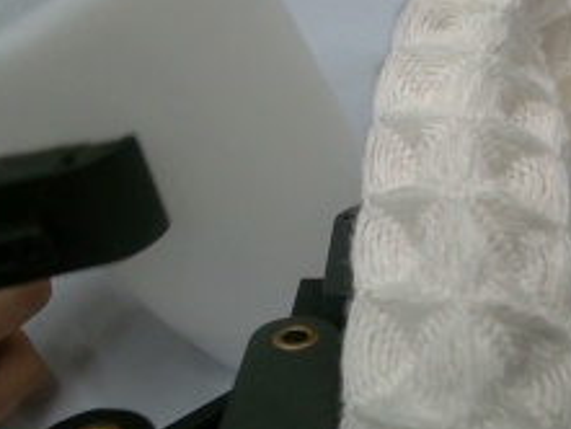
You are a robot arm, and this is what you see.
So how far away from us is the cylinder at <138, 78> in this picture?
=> I'd say 12.8 centimetres.
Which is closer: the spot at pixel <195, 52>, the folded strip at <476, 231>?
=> The folded strip at <476, 231> is nearer.
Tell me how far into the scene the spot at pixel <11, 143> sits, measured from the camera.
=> That's 13.6 centimetres.
